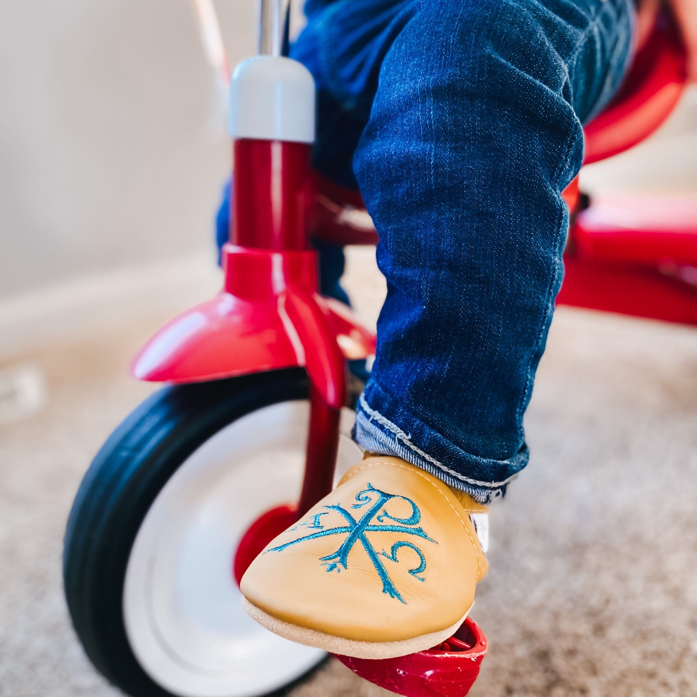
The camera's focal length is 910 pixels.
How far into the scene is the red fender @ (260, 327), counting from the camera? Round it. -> ~47 centimeters
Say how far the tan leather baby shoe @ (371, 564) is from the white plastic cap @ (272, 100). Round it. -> ~24 centimeters
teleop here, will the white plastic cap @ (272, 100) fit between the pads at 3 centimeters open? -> no
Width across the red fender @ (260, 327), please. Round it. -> ~6 centimeters
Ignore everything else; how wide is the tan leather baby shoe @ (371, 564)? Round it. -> ~7 centimeters
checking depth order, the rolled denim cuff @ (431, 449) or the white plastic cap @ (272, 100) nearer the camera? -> the rolled denim cuff
